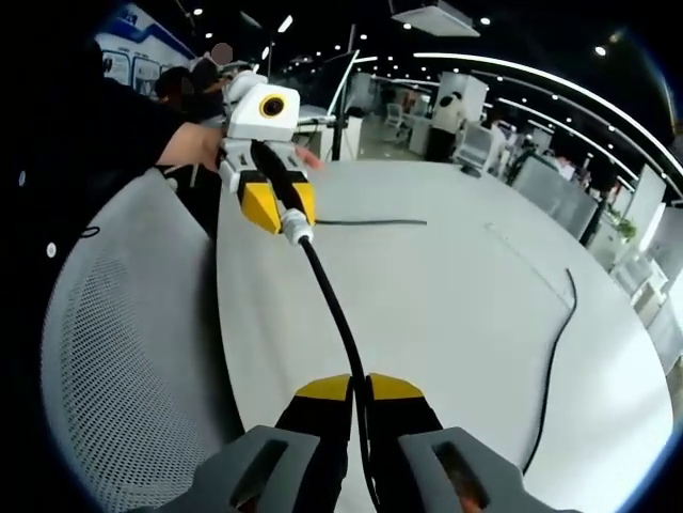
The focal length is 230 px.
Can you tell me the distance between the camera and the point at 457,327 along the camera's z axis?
265 millimetres

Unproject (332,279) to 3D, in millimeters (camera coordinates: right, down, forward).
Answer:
(-24, 19, 306)

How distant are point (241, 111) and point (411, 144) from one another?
4.22 m

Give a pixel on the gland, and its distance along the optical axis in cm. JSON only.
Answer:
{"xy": [295, 228], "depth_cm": 15.5}

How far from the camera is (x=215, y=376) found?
0.649 ft

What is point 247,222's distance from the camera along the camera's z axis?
38.6 cm

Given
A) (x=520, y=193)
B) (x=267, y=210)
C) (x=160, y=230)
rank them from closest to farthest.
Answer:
(x=267, y=210) → (x=160, y=230) → (x=520, y=193)

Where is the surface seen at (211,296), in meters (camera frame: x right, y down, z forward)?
(-0.205, 0.046, 0.290)

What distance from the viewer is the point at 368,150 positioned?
11.010 feet

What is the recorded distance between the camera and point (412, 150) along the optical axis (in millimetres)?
3677

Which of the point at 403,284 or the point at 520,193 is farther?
the point at 520,193

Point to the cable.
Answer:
[332,304]

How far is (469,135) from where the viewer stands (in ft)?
7.34

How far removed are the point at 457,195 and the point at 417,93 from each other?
5.00 metres

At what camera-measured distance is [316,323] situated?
0.25 m

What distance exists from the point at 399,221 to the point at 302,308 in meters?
0.27

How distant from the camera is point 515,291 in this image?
1.080ft

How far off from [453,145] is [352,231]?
327.6cm

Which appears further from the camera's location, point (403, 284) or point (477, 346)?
point (403, 284)
